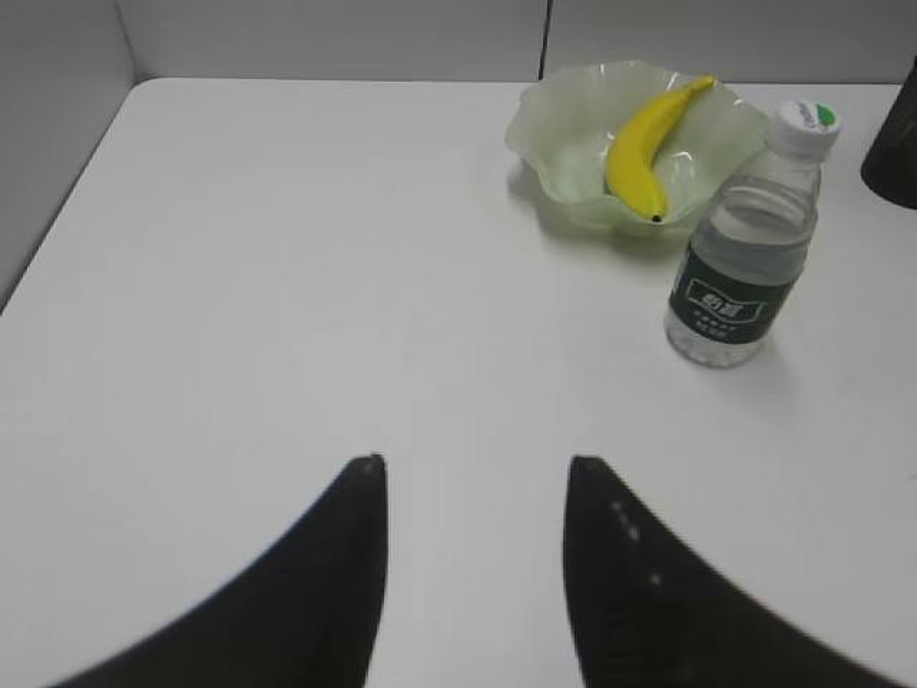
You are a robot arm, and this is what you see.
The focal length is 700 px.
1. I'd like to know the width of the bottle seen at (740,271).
about 6.0cm
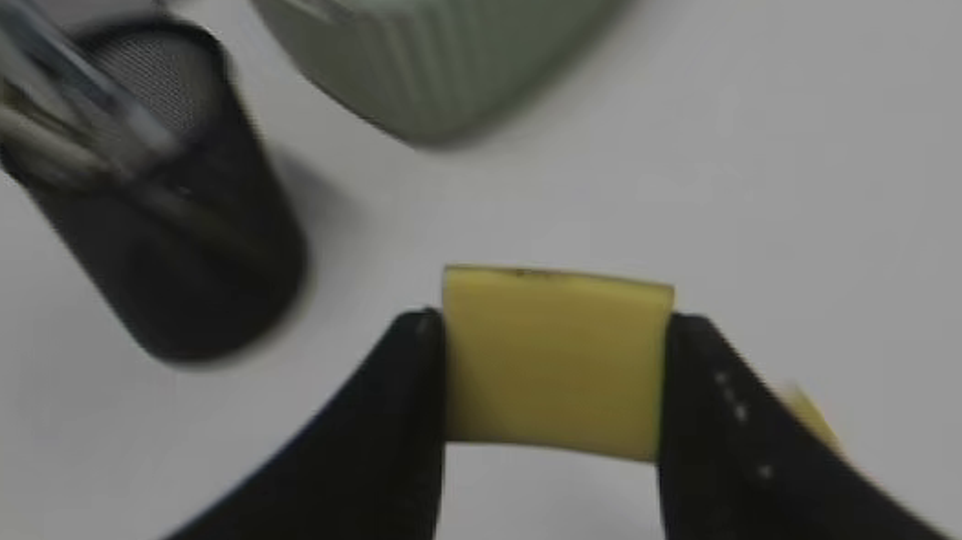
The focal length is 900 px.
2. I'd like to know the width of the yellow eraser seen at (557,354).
about 2.6cm
